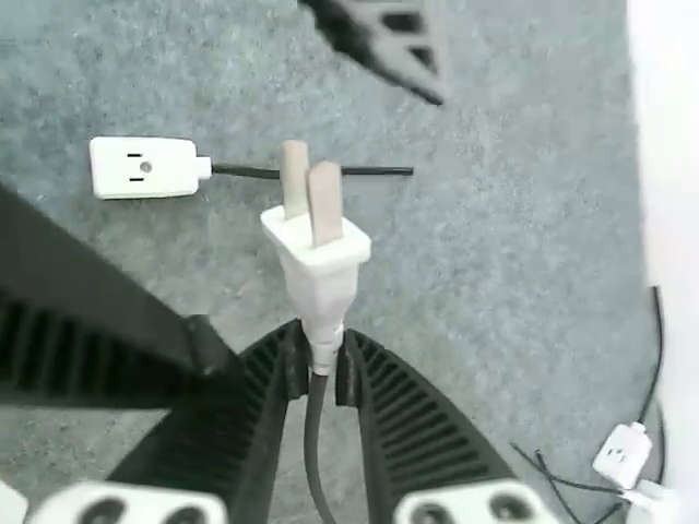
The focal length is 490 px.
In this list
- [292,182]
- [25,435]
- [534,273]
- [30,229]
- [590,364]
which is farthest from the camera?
[590,364]

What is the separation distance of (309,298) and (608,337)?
413 mm

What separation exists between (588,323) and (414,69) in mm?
261

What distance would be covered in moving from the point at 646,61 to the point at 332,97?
0.283m

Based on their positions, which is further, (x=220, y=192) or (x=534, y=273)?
(x=534, y=273)

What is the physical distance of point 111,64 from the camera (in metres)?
0.256

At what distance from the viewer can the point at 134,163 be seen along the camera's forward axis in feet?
0.815

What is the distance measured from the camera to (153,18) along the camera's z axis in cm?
26.2

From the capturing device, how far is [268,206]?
0.298 m

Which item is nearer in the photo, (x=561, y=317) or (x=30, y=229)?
(x=30, y=229)

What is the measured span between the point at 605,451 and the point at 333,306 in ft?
1.442

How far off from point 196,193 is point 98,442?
5.77 inches

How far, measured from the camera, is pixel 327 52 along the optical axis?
304 mm

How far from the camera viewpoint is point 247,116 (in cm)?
28.8

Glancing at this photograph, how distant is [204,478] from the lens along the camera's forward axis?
0.260 ft

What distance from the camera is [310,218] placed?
0.097m

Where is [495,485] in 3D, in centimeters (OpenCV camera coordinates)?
(2.1, 3.5, 7.8)

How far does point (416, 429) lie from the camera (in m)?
0.094

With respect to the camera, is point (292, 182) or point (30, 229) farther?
point (292, 182)

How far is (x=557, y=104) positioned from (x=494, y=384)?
0.226 m

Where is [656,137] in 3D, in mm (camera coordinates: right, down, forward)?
(252, -107, 422)

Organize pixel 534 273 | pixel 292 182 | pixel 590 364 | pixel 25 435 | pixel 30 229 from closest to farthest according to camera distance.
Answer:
pixel 30 229 < pixel 292 182 < pixel 25 435 < pixel 534 273 < pixel 590 364

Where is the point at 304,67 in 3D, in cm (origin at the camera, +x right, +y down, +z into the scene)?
(-3.4, -11.8, 29.9)
